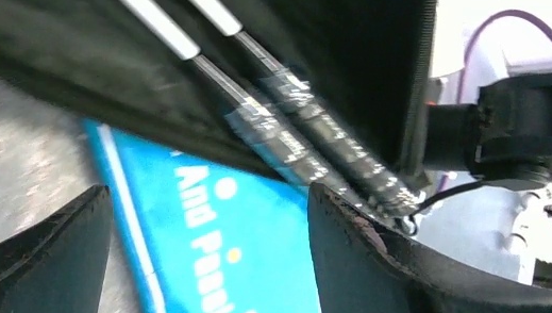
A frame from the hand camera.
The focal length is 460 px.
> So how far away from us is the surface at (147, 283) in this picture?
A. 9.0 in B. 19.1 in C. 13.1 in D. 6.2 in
A. 9.0 in
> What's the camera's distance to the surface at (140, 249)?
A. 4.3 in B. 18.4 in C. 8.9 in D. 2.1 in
C. 8.9 in
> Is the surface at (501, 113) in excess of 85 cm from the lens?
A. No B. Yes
A. No
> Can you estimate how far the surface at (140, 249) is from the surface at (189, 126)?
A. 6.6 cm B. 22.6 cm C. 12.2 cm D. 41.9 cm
A. 6.6 cm
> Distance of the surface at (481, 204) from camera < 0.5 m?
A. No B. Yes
A. No
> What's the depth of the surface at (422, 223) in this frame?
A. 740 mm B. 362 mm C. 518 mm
C. 518 mm
